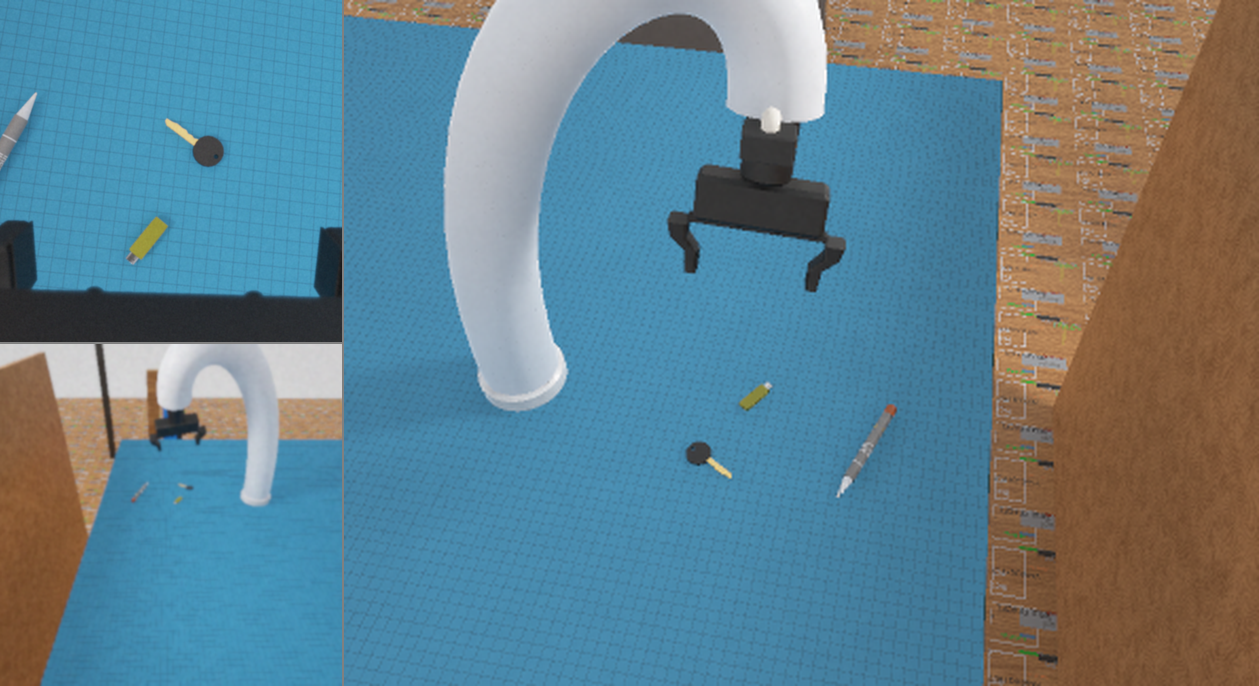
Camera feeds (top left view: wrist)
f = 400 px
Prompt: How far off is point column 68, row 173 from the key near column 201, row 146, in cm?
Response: 11 cm

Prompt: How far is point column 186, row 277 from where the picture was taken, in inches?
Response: 13 in

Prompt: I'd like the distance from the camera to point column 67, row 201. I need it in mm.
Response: 320 mm

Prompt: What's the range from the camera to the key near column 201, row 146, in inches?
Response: 13 in

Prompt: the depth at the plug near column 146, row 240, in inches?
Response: 13 in

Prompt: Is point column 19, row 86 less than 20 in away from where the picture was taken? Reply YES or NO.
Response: YES

